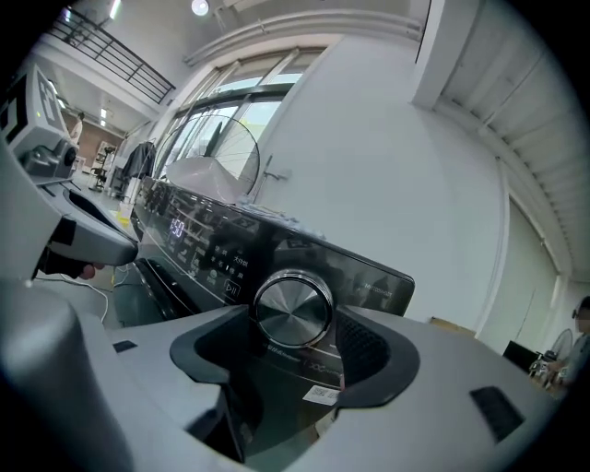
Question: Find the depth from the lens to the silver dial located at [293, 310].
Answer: 9.7 cm.

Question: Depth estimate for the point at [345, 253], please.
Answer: Around 11.5 cm.

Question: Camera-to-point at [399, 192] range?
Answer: I'd say 75.3 cm.

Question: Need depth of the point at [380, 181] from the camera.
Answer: 78.7 cm.

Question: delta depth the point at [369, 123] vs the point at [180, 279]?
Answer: Roughly 67.9 cm.

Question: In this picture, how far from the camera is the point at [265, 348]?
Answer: Maybe 11.3 cm.

